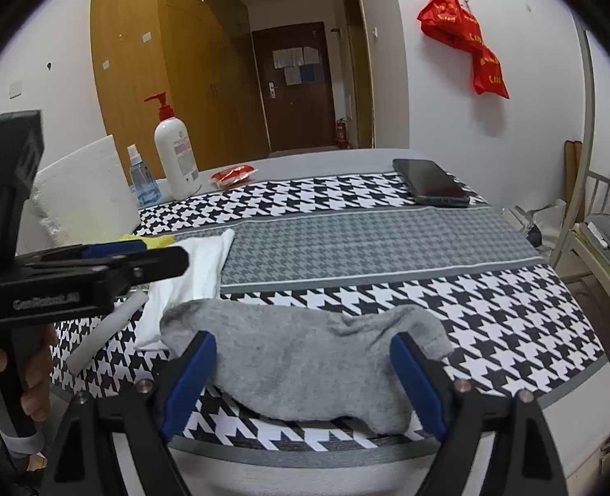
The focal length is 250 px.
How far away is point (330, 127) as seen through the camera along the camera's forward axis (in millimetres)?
3424

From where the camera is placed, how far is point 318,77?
2.990m

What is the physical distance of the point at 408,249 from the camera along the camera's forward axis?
0.673 ft

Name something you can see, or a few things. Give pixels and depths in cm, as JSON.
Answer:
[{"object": "grey sock", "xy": [306, 356], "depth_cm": 12.1}, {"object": "pump bottle", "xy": [175, 150], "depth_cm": 34.5}]

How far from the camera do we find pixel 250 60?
263.4 cm

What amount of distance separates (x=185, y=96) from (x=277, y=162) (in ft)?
4.268

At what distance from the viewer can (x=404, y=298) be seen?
0.531 ft

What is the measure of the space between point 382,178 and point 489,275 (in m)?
0.223

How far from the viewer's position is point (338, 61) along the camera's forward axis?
110.95 inches

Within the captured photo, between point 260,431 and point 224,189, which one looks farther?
point 224,189

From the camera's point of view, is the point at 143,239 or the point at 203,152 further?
the point at 203,152

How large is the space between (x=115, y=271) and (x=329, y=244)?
17.3 centimetres

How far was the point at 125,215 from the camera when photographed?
0.995 ft

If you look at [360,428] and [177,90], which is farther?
[177,90]

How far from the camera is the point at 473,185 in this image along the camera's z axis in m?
1.196

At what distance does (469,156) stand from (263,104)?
3084 mm

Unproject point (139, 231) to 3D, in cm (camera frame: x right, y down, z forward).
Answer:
(-24.7, -2.9, 31.7)

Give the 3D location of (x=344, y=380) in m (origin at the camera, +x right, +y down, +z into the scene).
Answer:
(0.020, 0.064, 0.109)
